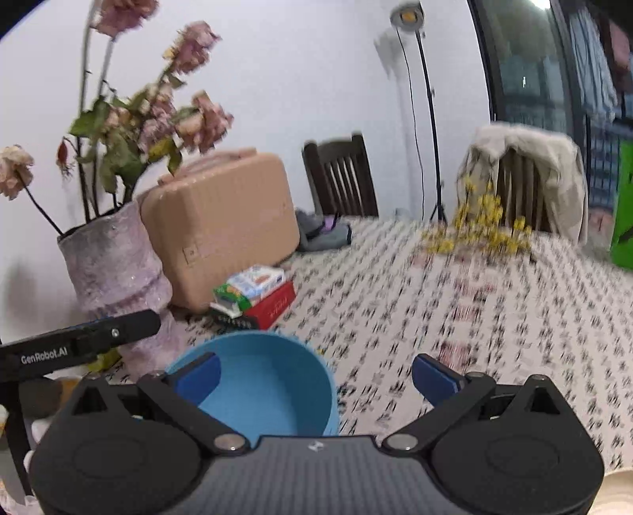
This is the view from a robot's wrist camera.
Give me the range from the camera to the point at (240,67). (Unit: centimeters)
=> It's 65.6 centimeters away.
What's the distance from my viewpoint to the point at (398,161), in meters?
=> Looks like 1.735 meters.
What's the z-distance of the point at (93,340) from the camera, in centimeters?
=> Roughly 12.9 centimeters from the viewpoint.
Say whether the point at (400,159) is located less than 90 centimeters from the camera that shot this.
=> No.
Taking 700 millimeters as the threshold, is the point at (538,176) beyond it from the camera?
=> Yes.
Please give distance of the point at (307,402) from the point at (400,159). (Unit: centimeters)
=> Best guess: 188.7 centimeters.
